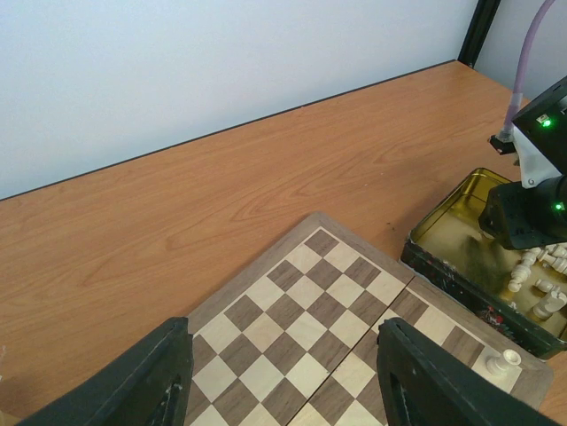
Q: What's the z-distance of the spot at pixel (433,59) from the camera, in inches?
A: 29.7 inches
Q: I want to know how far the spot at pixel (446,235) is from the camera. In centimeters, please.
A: 43.6 centimeters
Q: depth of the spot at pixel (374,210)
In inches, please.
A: 18.6 inches
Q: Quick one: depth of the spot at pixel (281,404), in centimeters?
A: 29.9 centimeters
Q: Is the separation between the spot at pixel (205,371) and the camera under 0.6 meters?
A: yes
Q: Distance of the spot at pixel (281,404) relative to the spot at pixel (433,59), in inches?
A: 29.8 inches
